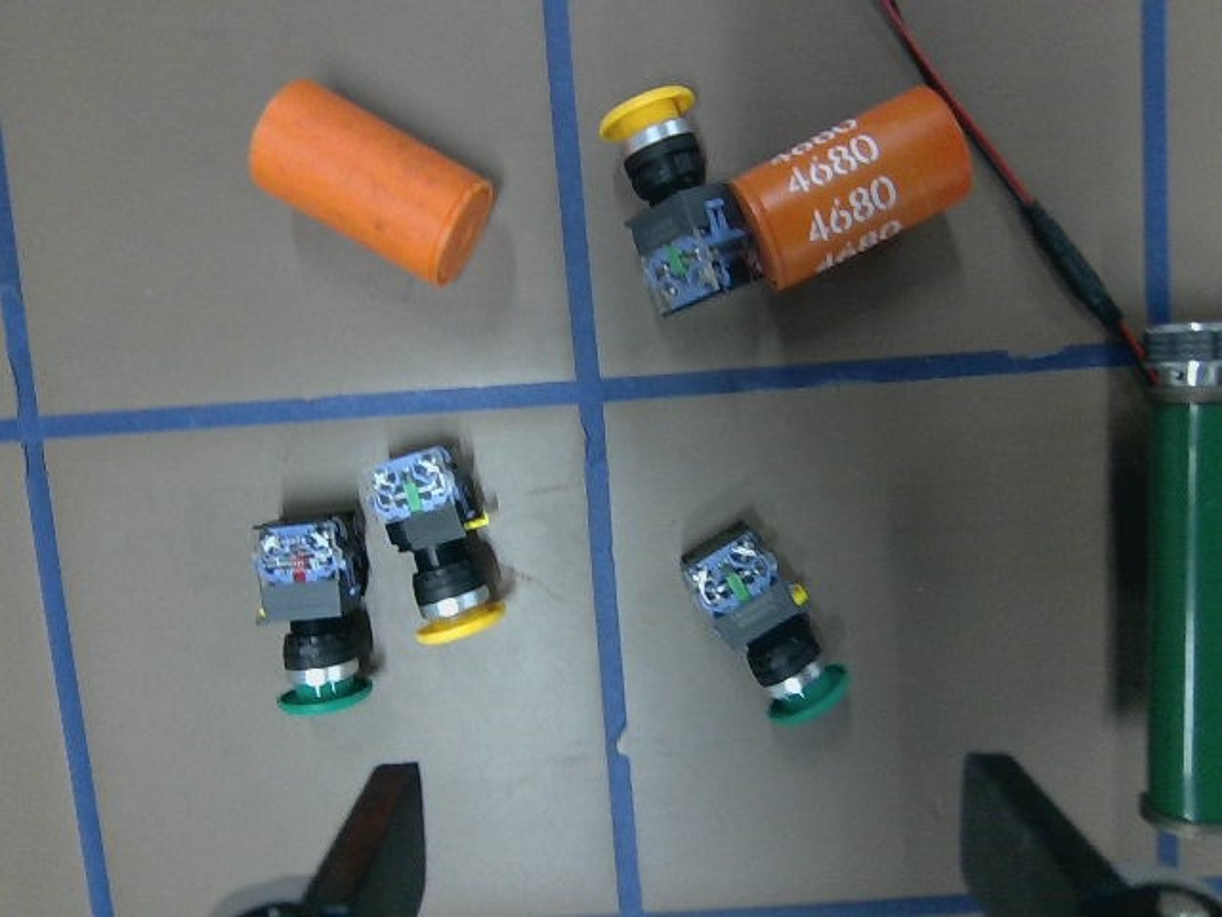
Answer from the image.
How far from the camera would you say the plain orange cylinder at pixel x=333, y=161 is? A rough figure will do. 0.32 m
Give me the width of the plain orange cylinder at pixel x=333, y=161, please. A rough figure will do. 0.04 m
